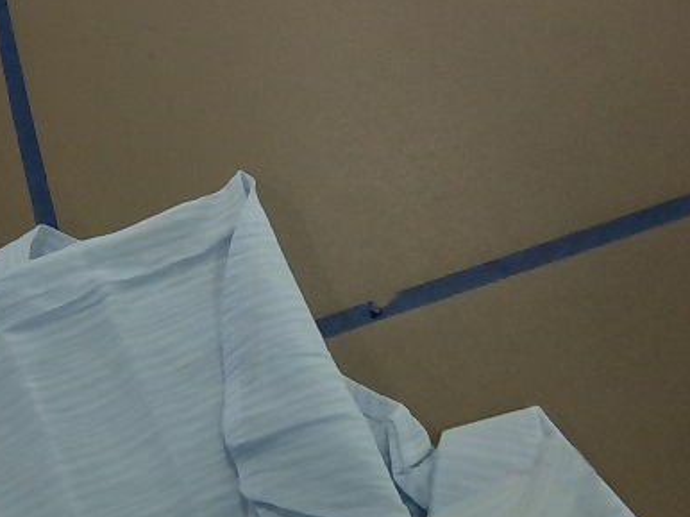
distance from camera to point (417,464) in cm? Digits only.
31.4
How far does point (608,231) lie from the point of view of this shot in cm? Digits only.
36.7
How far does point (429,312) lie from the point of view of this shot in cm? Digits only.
35.0
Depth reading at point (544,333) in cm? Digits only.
34.3
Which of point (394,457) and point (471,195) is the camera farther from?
point (471,195)
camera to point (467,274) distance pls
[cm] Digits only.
35.9
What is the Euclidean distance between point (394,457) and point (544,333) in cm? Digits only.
8.1
